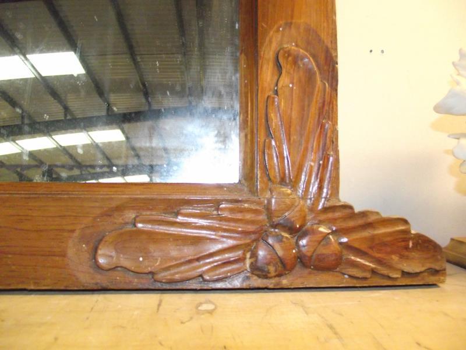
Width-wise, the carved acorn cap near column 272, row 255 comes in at 5.4 cm.
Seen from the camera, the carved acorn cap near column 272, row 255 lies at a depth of 69.2 cm.
